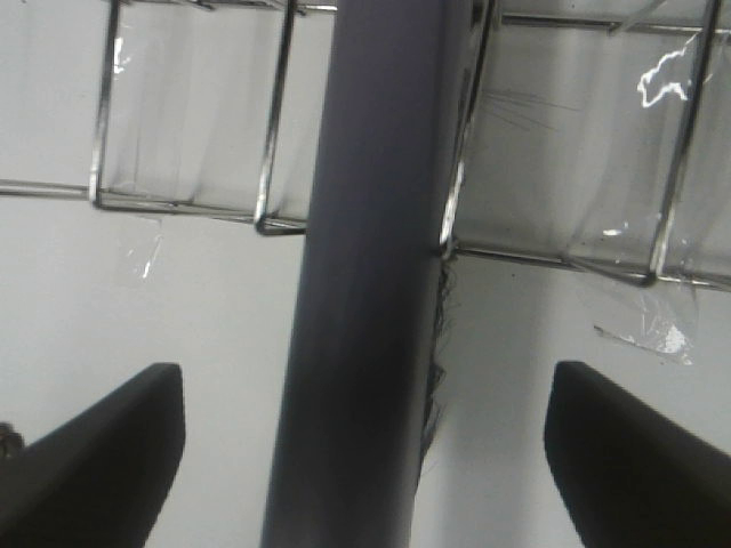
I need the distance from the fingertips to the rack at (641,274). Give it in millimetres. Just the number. 121
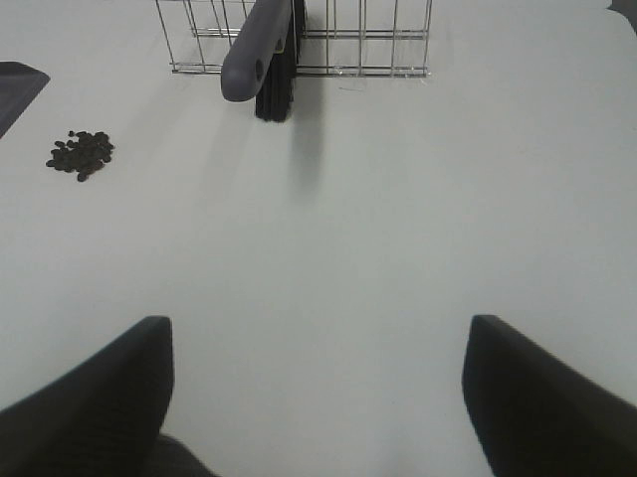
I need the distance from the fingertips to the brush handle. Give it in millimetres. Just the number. 290
